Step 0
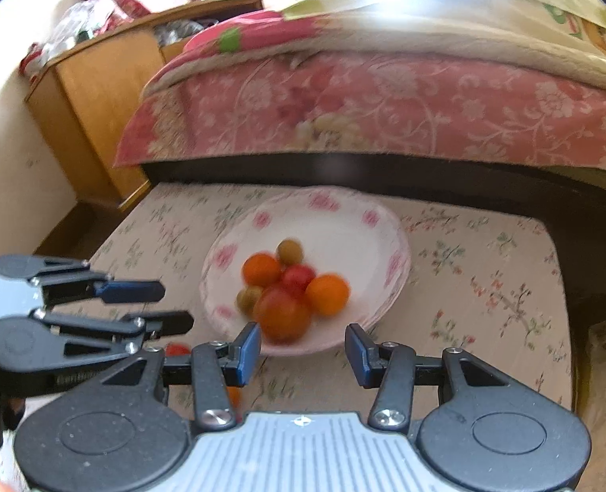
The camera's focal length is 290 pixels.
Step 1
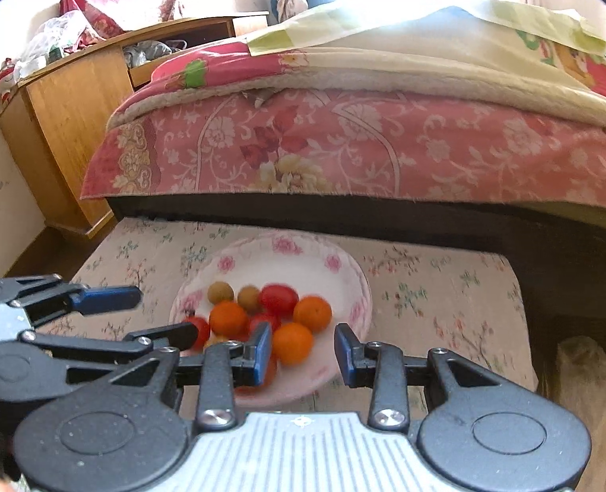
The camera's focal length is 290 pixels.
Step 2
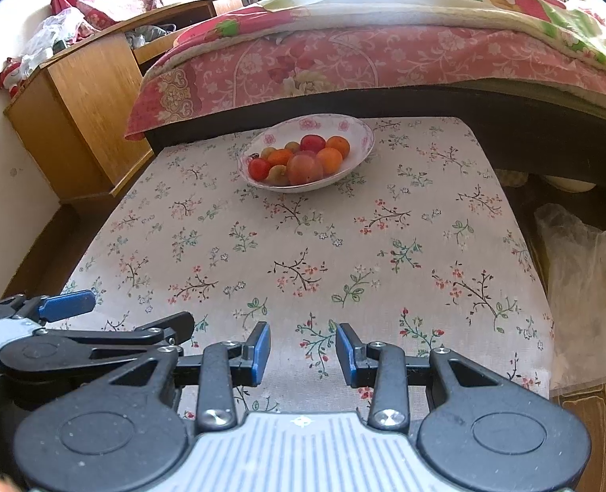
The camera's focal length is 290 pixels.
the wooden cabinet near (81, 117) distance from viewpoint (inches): 25
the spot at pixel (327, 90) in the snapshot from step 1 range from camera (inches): 10
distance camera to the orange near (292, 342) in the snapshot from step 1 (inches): 8
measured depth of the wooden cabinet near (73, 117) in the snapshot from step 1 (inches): 23
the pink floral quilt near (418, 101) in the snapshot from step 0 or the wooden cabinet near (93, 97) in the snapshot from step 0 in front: pink floral quilt
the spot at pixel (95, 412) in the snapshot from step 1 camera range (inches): 2
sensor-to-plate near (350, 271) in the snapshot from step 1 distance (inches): 10
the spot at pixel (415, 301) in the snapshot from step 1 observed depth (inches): 10
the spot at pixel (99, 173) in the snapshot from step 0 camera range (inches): 29
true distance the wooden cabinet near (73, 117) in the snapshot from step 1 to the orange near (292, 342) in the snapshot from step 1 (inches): 33
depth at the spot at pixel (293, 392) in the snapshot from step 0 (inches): 8
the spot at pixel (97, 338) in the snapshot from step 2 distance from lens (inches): 4
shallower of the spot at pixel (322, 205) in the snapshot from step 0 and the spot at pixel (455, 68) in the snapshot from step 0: spot at pixel (455, 68) in the snapshot from step 0
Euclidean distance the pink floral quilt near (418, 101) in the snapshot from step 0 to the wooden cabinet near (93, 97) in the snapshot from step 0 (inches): 32
